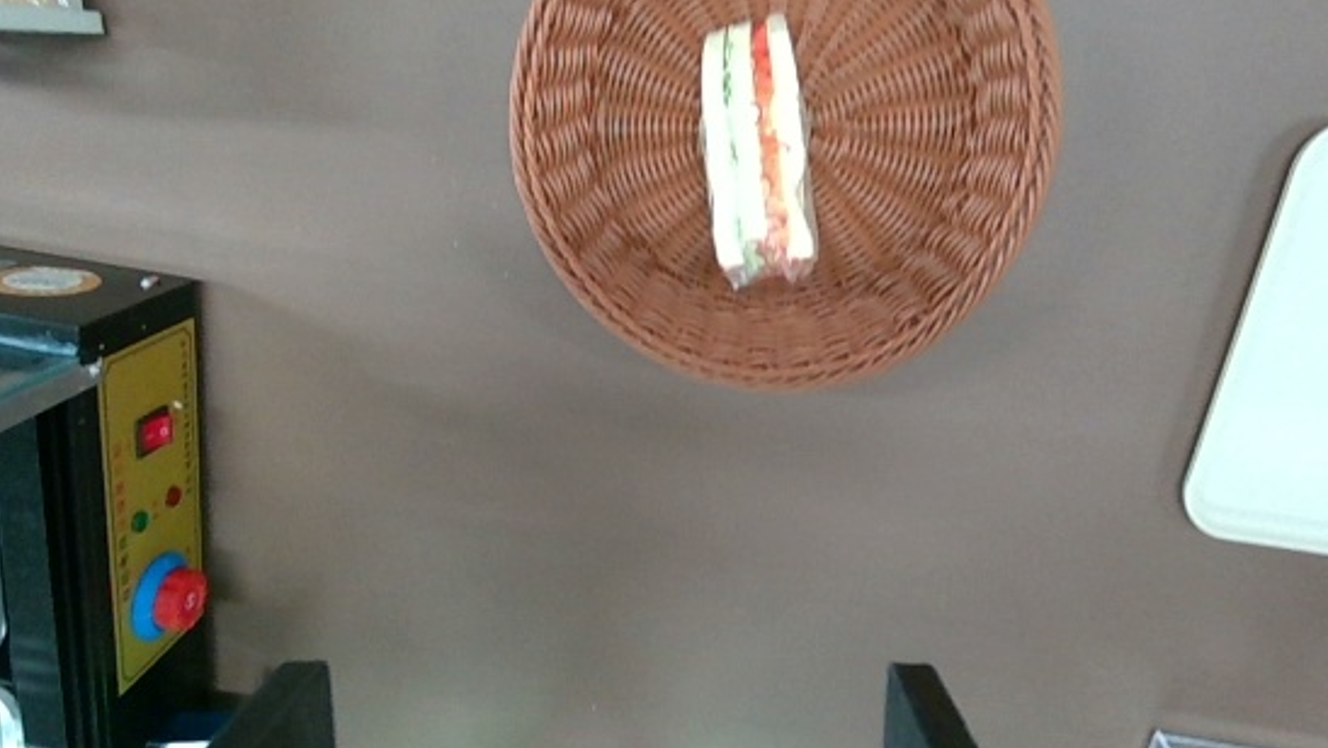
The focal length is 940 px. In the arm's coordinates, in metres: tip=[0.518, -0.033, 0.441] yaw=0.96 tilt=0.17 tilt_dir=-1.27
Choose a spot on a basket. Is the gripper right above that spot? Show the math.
Basket: at (579, 146)
Where the gripper would land: (735, 253)
Gap right in the image: about -0.090 m
Gap up in the image: about 0.065 m
Image right, in the arm's axes = (cos(yaw), sin(yaw)) = (cos(0.96), sin(0.96)) = (0.574, 0.819)
Image up, in the arm's axes = (-sin(yaw), cos(yaw)) = (-0.819, 0.574)
Move = gap right * image right + gap up * image up = -0.090 * (0.574, 0.819) + 0.065 * (-0.819, 0.574) = (-0.105, -0.036) m
Target = tip + move = (0.518, -0.033) + (-0.105, -0.036) = (0.413, -0.069) m
Distance to move = sqrt((-0.105)^2 + (-0.036)^2) = 0.111 m
Lined up (within 0.02 m)? 0.111 >= 0.02, so no
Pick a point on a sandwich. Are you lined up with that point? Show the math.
Sandwich: at (758, 146)
Where the gripper would land: (735, 253)
Gap right in the image: about 0.016 m
Gap up in the image: about 0.070 m
Image right, in the arm's axes = (cos(yaw), sin(yaw)) = (cos(0.96), sin(0.96)) = (0.574, 0.819)
Image up, in the arm's axes = (-sin(yaw), cos(yaw)) = (-0.819, 0.574)
Move = gap right * image right + gap up * image up = 0.016 * (0.574, 0.819) + 0.070 * (-0.819, 0.574) = (-0.048, 0.053) m
Target = tip + move = (0.518, -0.033) + (-0.048, 0.053) = (0.470, 0.020) m
Distance to move = sqrt((-0.048)^2 + 0.053^2) = 0.072 m
Lined up (within 0.02 m)? 0.072 >= 0.02, so no
